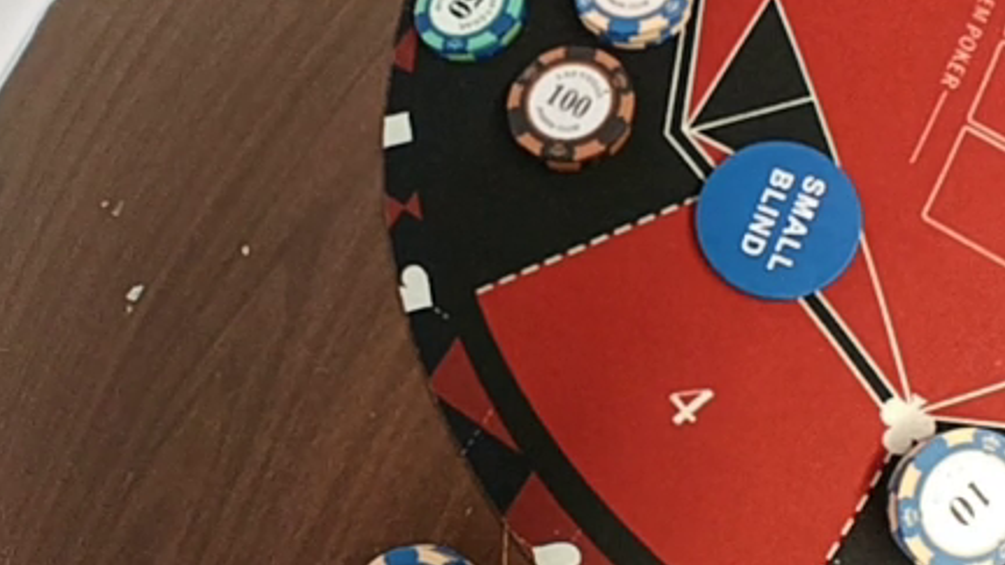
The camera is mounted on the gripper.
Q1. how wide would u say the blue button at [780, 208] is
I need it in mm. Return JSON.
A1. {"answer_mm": 49}

